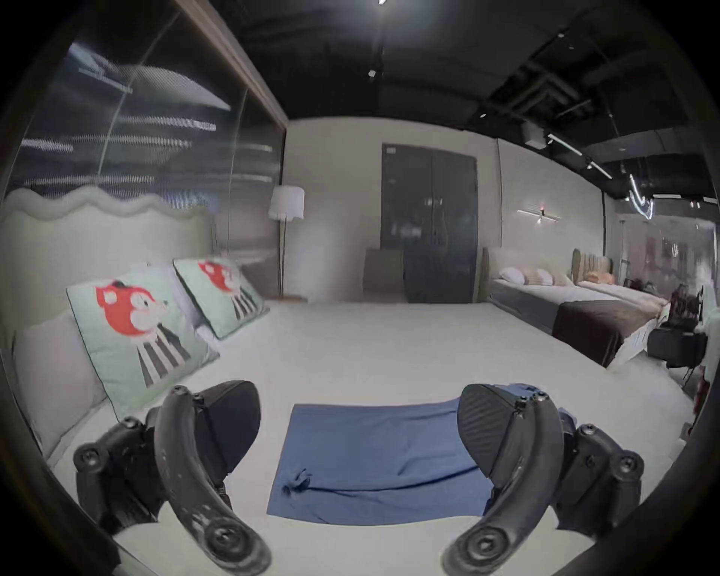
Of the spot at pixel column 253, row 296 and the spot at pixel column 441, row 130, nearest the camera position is the spot at pixel column 253, row 296.
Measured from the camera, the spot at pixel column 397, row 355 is 27.3 inches away.
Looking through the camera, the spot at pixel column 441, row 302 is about 116.8 inches away.
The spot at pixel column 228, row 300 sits 32.7 inches from the camera.
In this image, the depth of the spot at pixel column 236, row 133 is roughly 54.3 inches.
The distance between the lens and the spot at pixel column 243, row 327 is 34.0 inches.
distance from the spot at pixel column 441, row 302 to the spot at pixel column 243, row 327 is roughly 106.9 inches
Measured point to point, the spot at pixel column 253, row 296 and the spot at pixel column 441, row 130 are 129.2 inches apart.
